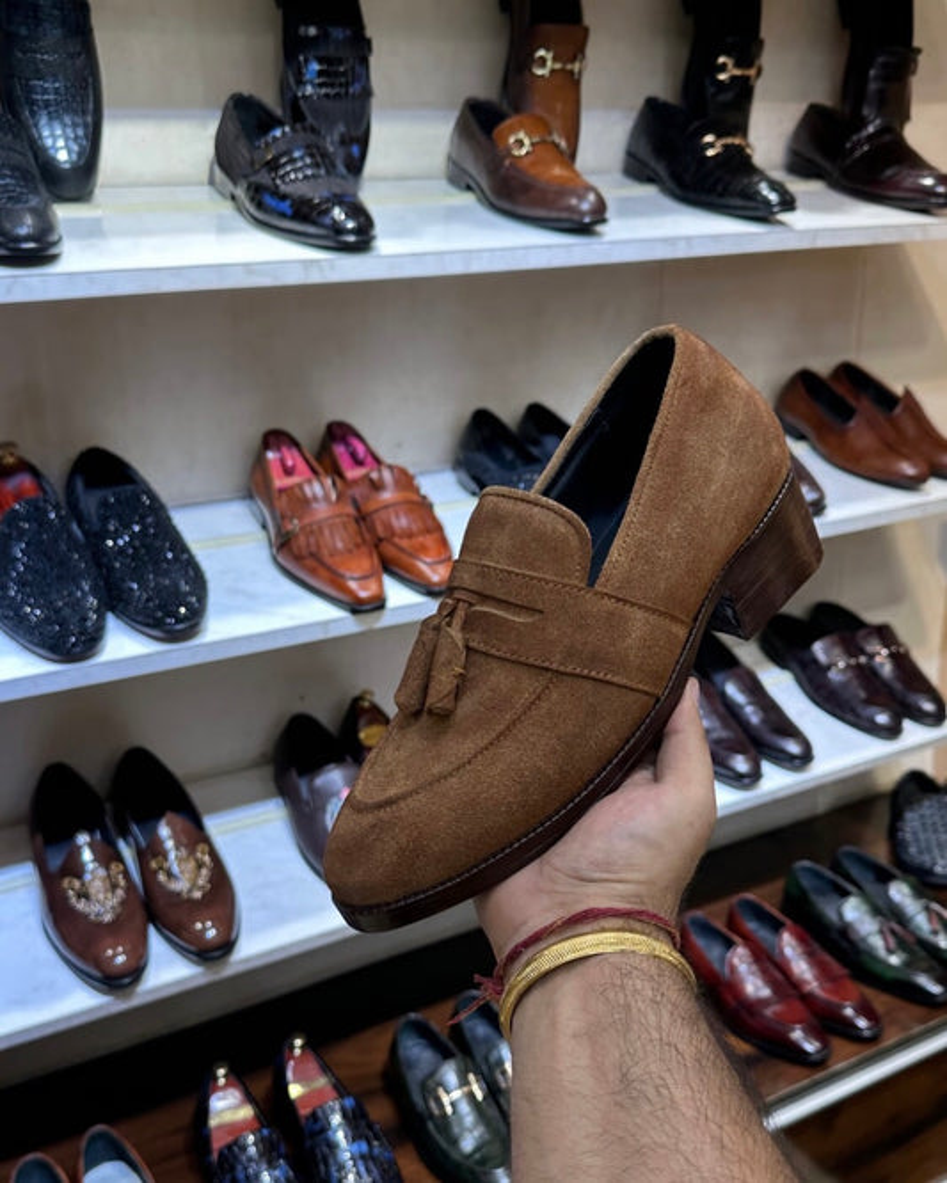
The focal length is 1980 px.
### how wide the brown suede tassel loafer at (571,631) is?
Around 99 mm.

### Report the longest visible dimension of the brown suede tassel loafer at (571,631).
Around 255 mm.

### If you measured straight from the leather sole at (724,613) to the gold thread bracelet at (576,954) with a ruler, what would you get?
Around 182 mm.

### which one closer to camera, the wooden heel at (768,565) or the gold thread bracelet at (576,954)?
The gold thread bracelet.

### Along whichever side is longest, how long is the gold thread bracelet at (576,954)?
Around 65 mm.

### What distance is there between the brown suede tassel loafer at (571,631) and the wooden heel at (768,565)?
Around 129 mm.

